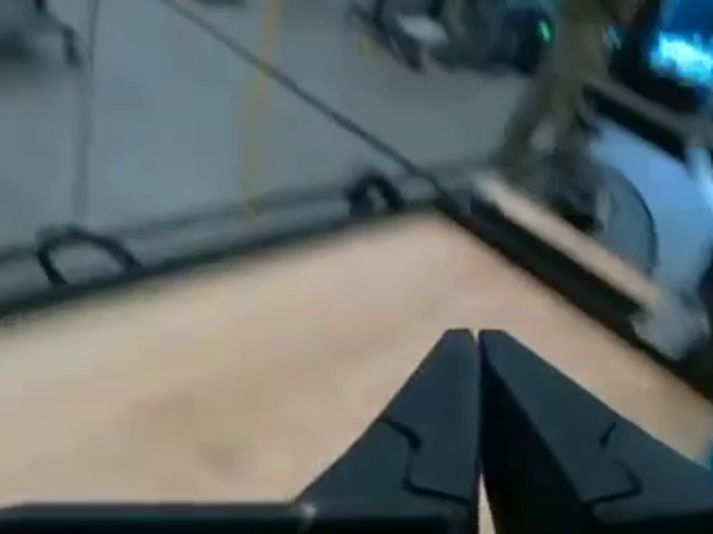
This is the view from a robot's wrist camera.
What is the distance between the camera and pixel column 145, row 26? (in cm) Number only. 363.3
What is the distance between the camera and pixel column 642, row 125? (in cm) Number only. 114.3
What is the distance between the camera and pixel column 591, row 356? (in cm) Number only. 71.8
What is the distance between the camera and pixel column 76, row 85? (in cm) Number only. 284.5
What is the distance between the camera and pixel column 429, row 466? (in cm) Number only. 6.6
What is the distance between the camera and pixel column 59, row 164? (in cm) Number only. 233.2
